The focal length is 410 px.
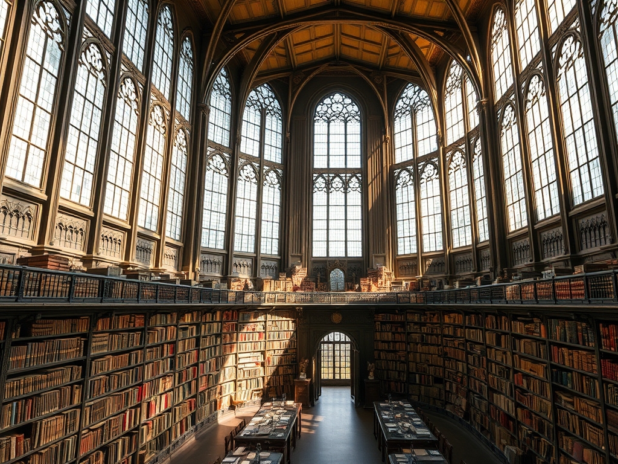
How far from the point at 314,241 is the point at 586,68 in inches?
624

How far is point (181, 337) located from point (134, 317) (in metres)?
2.62

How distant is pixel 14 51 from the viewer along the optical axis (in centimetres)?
972

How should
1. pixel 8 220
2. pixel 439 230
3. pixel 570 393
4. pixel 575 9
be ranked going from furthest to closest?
pixel 439 230 → pixel 575 9 → pixel 8 220 → pixel 570 393

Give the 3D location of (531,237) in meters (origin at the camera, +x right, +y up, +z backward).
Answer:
(7.73, -0.20, -13.77)

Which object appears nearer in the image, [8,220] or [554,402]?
[554,402]

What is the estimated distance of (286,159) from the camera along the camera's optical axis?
24.6 m

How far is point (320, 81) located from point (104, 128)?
15.4 metres

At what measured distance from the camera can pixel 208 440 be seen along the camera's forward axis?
1218 centimetres

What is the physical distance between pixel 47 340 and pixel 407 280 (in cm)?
1763

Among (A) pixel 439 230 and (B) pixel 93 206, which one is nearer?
(B) pixel 93 206

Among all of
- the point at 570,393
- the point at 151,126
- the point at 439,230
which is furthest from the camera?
the point at 439,230

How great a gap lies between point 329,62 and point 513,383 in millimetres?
20627

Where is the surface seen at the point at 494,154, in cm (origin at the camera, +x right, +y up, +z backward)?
(771, 319, -1659)

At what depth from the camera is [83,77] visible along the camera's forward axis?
12.6 meters

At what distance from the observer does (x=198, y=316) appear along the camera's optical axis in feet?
42.8

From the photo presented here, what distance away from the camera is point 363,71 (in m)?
24.8

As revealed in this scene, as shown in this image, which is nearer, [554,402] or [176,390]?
[554,402]

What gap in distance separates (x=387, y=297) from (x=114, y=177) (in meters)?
11.0

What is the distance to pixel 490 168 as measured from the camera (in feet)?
54.1

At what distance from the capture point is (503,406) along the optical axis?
10.2 m

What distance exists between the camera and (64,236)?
11645 millimetres

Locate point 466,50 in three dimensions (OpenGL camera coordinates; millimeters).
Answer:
(7583, 8695, -19265)
